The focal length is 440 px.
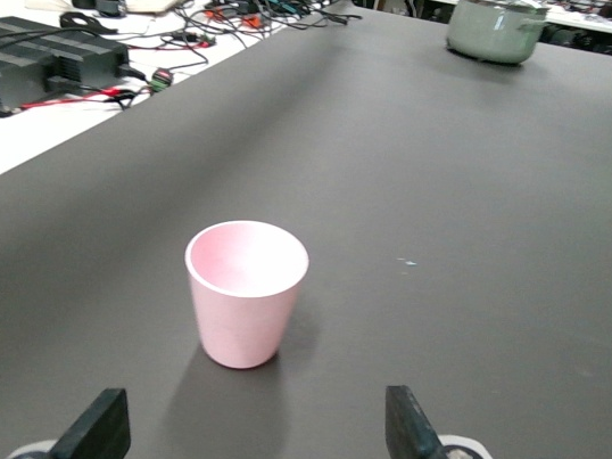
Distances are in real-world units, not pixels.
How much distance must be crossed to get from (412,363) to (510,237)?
24.6 cm

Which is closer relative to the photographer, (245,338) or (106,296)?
(245,338)

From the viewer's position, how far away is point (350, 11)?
1625 millimetres

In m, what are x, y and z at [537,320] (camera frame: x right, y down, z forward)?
(0.203, 0.080, 0.391)

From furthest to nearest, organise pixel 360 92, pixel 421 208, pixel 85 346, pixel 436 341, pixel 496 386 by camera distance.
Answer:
pixel 360 92 → pixel 421 208 → pixel 436 341 → pixel 496 386 → pixel 85 346

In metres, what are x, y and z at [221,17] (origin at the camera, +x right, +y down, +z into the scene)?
(-0.237, -0.587, 1.238)

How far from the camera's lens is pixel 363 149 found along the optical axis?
641mm

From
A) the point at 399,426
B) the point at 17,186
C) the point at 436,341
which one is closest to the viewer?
the point at 399,426

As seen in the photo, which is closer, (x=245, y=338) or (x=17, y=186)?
(x=245, y=338)

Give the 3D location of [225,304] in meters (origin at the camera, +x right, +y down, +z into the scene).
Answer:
(-0.047, 0.044, 0.254)

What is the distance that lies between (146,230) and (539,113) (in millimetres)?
837

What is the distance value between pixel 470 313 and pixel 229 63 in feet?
2.38

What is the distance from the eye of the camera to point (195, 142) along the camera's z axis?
22.93 inches

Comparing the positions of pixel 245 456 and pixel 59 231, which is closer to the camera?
pixel 245 456

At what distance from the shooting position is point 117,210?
435mm

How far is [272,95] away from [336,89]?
145mm

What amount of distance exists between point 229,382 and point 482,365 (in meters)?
0.19

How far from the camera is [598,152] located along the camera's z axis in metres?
0.78

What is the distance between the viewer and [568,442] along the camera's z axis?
0.962ft

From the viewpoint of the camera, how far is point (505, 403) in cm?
31.2

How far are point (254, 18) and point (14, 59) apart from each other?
0.80 m

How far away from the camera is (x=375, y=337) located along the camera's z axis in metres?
0.35

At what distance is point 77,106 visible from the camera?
637 mm
